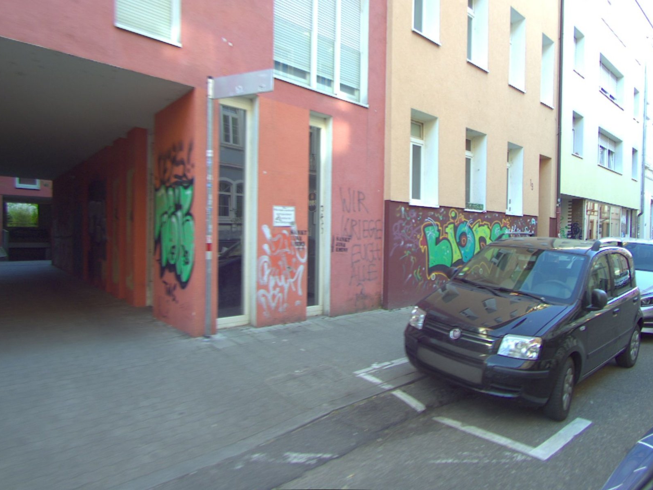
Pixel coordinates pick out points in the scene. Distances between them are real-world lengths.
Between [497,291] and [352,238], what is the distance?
10.7ft

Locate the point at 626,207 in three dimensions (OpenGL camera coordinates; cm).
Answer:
(1365, 166, -1844)

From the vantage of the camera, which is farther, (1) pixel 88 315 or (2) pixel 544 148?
(2) pixel 544 148

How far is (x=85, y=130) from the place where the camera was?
7.44 metres

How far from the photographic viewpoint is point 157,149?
6.23 m

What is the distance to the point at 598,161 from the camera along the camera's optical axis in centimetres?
1512

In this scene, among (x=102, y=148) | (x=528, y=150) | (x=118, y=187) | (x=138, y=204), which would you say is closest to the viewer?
(x=138, y=204)

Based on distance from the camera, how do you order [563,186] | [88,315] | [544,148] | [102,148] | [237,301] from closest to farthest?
[237,301]
[88,315]
[102,148]
[544,148]
[563,186]

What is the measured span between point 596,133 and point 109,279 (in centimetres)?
1655

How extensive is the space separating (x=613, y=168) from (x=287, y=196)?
16.2 meters

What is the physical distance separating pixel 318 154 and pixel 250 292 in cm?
257

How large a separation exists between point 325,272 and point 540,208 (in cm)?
822

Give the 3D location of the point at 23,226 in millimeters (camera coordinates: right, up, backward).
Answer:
(-21735, 1317, -29041)

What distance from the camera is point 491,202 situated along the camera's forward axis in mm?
9956

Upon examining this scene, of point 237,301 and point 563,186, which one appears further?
point 563,186

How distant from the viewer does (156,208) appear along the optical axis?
6.28m

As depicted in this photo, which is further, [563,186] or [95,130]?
[563,186]

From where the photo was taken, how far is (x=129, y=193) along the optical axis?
24.2ft

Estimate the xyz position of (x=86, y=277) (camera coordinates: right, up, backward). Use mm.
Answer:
(-6184, -797, -10443)

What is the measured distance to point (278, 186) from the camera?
6.03 metres

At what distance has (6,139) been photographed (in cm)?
822

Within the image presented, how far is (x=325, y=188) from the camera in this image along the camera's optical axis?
22.6 ft

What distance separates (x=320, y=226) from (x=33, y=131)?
5.71 metres
